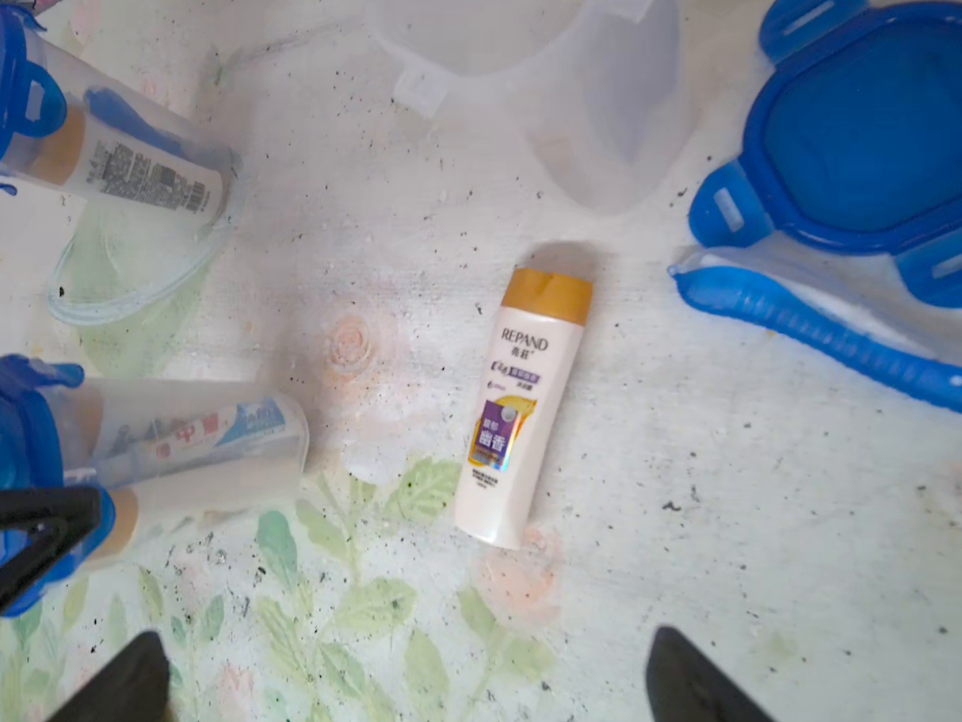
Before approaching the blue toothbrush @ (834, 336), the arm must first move one hundred fifty-eight millimetres to the right and three millimetres up.
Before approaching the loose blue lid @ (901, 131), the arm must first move one hundred eighty-one millimetres to the right and sixty-seven millimetres up.
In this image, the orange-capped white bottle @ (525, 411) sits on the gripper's right.
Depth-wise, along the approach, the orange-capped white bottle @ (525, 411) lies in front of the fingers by one hundred forty-one millimetres.
